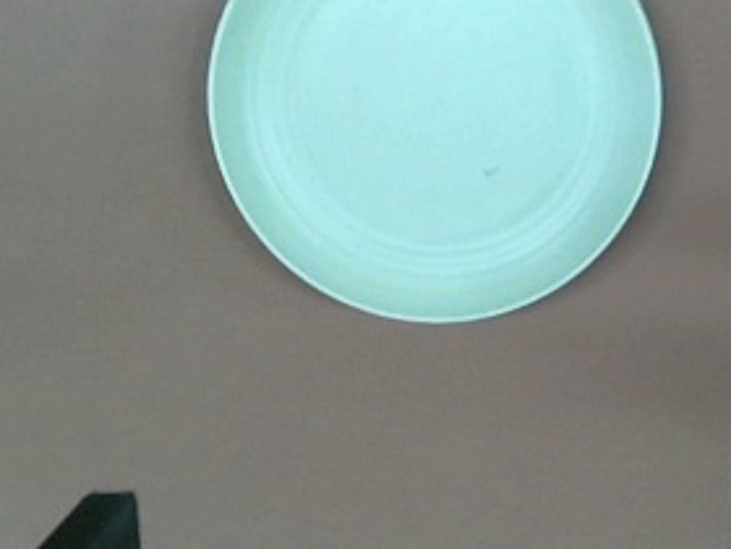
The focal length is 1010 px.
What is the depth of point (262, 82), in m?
0.51
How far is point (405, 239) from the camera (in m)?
0.53
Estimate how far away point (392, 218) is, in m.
0.53
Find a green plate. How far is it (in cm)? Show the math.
Pixel: (434, 95)
Endpoints: (207, 96), (659, 96)
Size in the image = 659 − 207 = 452 px
Actual size ≈ 22.5 cm
Distance = focal length × actual size ÷ size in the image = 1010 × 22.5 ÷ 452 = 50.3 cm
